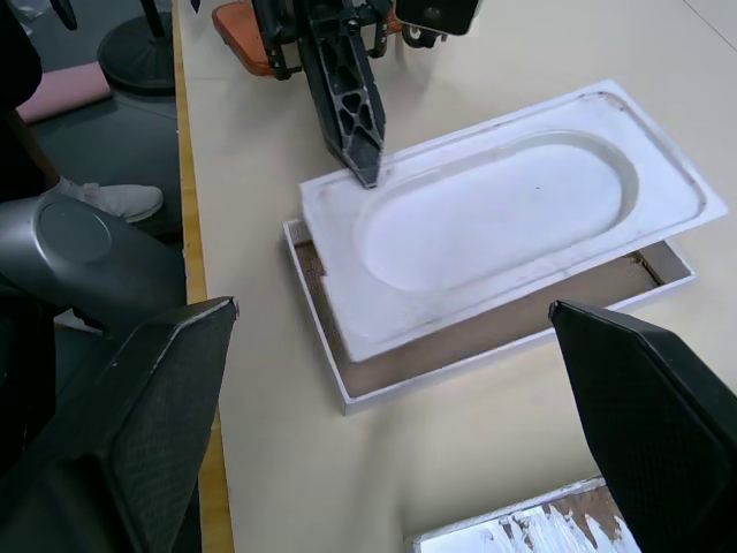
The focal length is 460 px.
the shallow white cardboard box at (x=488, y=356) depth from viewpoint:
19 cm
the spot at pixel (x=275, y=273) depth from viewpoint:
23 cm
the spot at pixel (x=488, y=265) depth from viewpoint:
20 cm
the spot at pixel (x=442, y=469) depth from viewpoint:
18 cm
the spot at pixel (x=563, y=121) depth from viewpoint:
21 cm
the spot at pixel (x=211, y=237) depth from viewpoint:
25 cm
